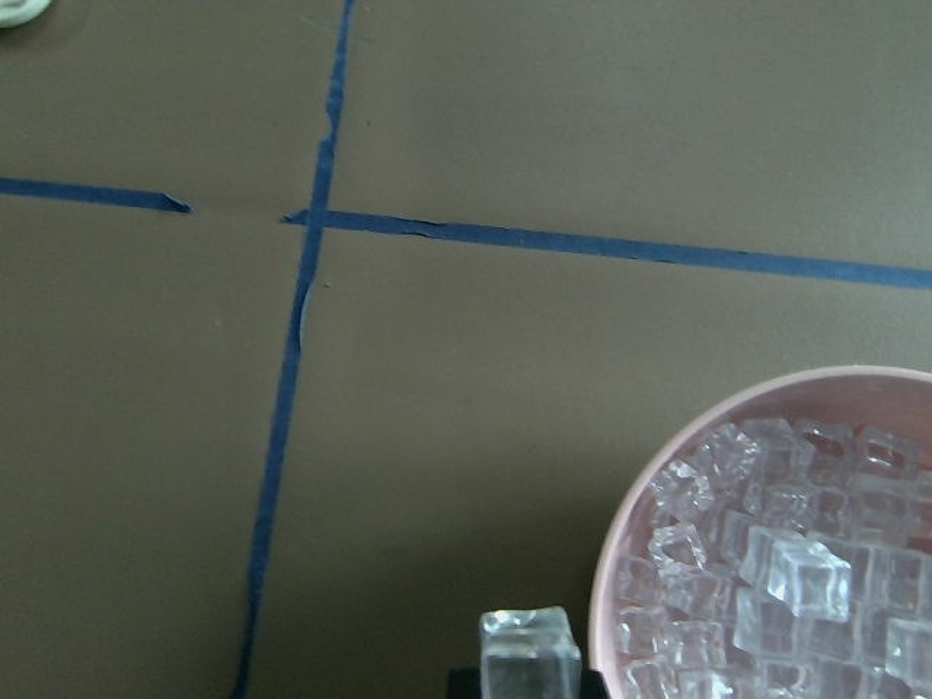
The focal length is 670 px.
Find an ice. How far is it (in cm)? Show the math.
Location: (532, 661)
Edges: (482, 653), (578, 653)
Size in the image = 578 - 482 = 96 px
True size ≈ 2.0 cm
Depth = focal length · true size / size in the image = 670 · 2.0 / 96 = 14.0 cm
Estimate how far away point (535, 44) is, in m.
0.380
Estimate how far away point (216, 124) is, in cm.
39.2
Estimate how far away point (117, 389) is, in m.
0.375
